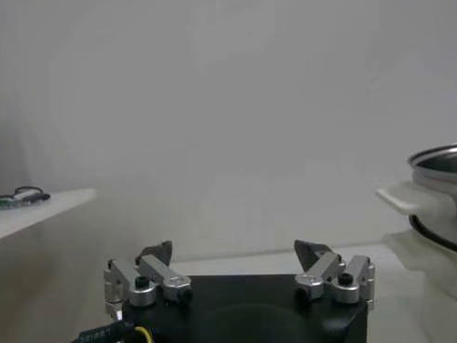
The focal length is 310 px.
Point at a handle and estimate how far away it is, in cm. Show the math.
Position in the image: (411, 198)
Edge pixels: (382, 188), (455, 216)
Size in pixels = sqrt((455 - 382)^2 + (216 - 188)^2) = 78 px
Real size: about 8.2 cm
Depth = focal length * real size / size in pixels = 310 * 8.2 / 78 = 32.6 cm
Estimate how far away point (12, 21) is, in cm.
70.1
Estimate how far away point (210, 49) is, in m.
0.645
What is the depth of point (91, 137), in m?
0.713
